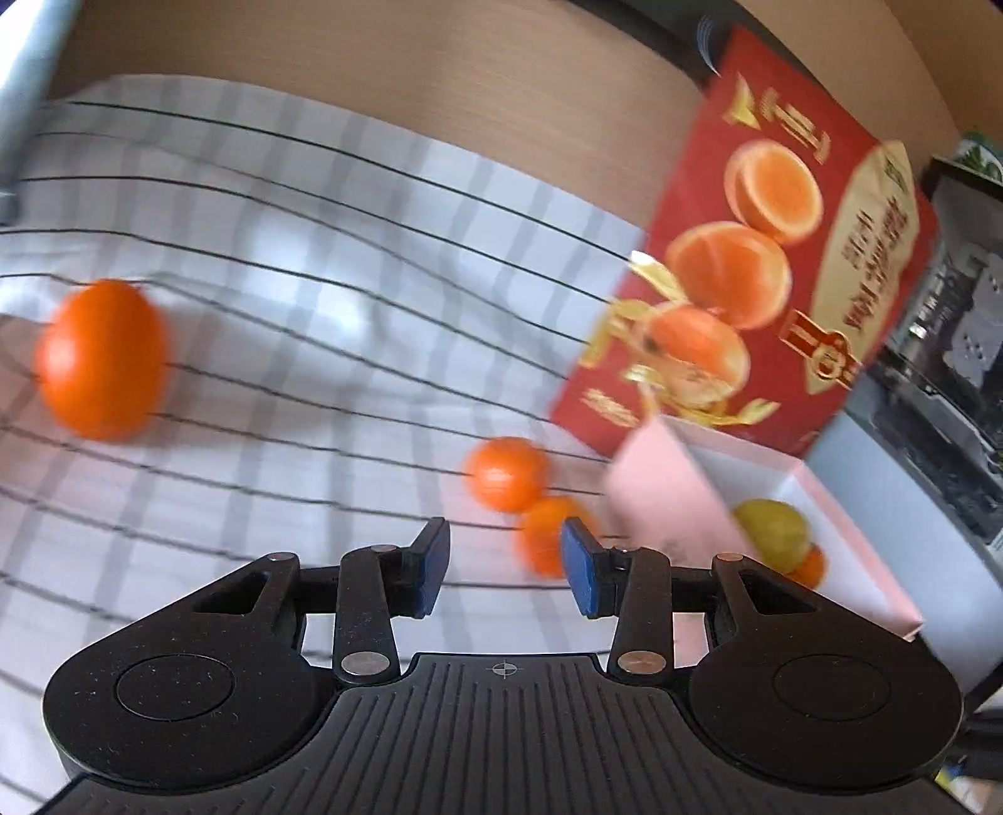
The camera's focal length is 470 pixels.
Question: Does the orange at x=506, y=468 stretch wider than 8.4 cm?
Answer: no

Question: Depth of the pink box from the viewer? Measure in cm.
Answer: approximately 25.4 cm

Question: In terms of distance to the camera, which is greater: the red snack bag or the orange at x=506, y=468?
Answer: the red snack bag

